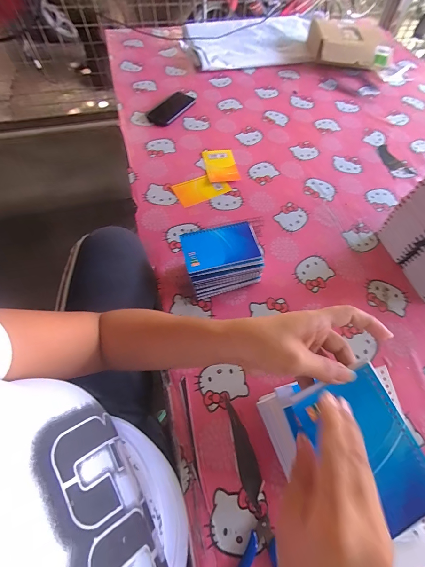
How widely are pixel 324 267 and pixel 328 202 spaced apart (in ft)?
0.660

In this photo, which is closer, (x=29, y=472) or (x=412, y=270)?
(x=29, y=472)

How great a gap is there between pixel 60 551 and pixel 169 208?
593 millimetres

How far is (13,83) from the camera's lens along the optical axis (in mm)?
1354

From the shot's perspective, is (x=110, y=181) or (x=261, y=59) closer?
(x=261, y=59)

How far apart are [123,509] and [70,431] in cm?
6.5

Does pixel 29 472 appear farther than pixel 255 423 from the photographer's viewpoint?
No

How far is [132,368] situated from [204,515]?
0.234m

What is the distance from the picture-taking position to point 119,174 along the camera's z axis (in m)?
1.597

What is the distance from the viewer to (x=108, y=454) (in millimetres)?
219

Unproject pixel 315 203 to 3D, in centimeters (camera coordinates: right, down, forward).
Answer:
(26.2, -20.2, 65.8)

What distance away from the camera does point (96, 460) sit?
0.208 metres

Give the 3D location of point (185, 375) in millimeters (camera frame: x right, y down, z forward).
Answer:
(-41, 154, 467)

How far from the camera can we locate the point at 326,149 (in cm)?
75.7

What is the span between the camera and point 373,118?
0.823m

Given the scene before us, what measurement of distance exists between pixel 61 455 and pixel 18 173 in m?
1.689

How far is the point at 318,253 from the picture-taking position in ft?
1.917

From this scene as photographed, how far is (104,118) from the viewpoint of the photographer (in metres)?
1.393

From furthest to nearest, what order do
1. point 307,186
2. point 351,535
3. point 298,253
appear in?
point 307,186 > point 298,253 > point 351,535

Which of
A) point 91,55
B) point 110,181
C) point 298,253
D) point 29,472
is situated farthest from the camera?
point 110,181

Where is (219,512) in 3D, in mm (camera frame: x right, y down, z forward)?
(12, 315, 383)

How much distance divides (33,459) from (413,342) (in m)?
0.582

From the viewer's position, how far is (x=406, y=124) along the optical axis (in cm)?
81.8
